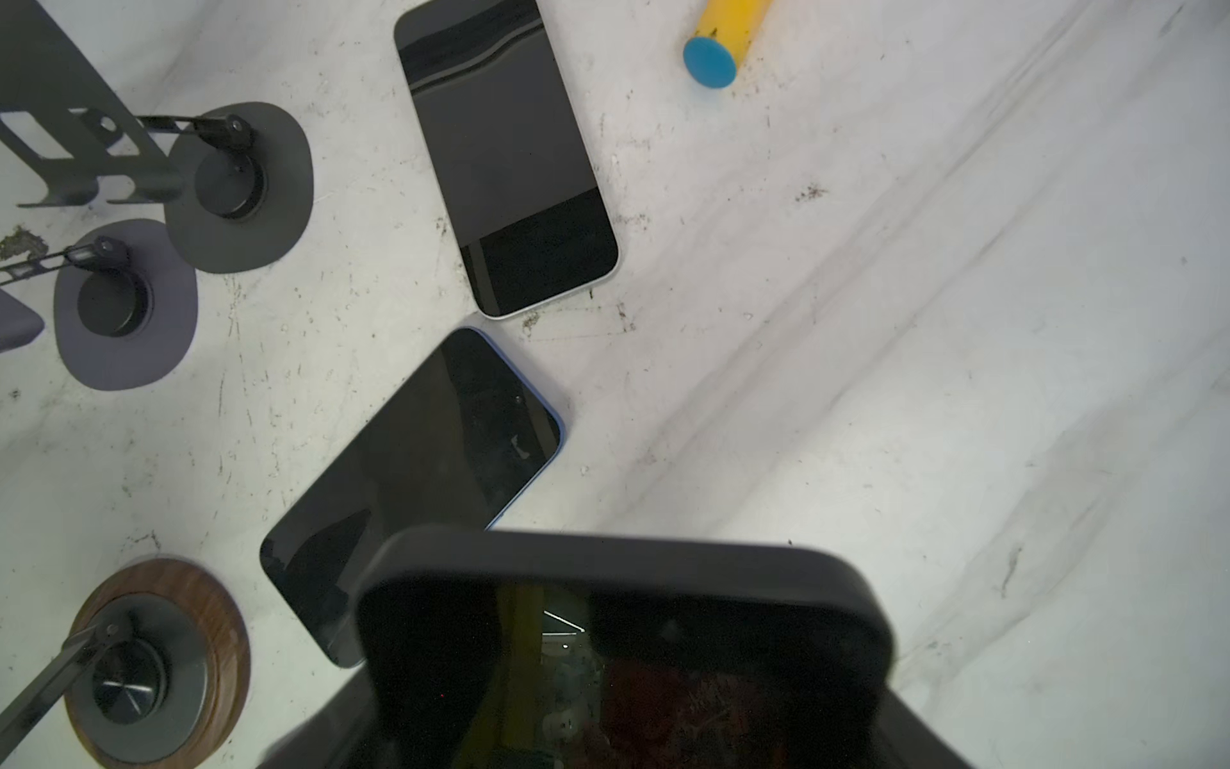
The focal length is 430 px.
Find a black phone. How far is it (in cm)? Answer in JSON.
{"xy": [506, 148], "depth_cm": 20.1}
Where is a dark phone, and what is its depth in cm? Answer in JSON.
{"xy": [463, 436], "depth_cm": 19.8}
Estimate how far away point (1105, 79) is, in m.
0.184
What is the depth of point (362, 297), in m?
0.212
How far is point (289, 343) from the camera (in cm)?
21.4
